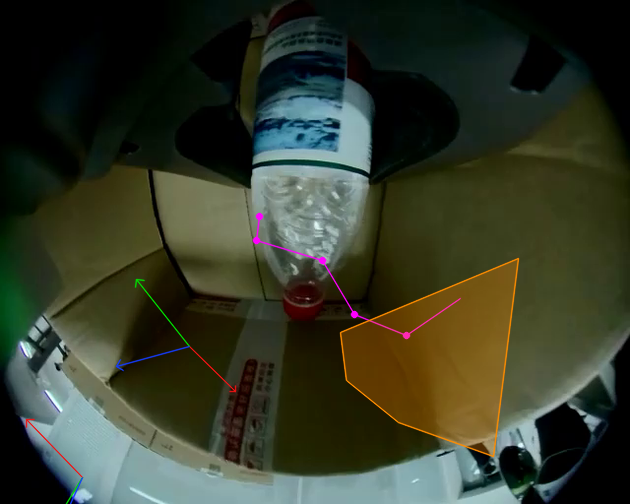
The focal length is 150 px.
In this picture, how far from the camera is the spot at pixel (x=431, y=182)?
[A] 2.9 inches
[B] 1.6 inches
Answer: A
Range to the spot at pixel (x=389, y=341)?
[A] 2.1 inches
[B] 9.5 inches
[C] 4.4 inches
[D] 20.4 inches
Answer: C
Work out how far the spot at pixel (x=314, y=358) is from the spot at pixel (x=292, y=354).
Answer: 0.7 inches
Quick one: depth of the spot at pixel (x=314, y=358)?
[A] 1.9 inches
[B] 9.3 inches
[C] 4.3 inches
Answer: C
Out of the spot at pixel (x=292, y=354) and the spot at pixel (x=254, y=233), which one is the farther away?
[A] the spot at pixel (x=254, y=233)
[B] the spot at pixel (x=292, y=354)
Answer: A
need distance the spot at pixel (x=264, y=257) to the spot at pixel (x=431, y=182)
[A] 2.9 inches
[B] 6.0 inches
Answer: B
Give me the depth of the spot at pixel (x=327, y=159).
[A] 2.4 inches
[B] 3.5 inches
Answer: A
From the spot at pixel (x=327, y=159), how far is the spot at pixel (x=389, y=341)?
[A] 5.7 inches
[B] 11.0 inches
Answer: A
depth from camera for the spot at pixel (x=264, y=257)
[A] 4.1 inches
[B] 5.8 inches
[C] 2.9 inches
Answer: B
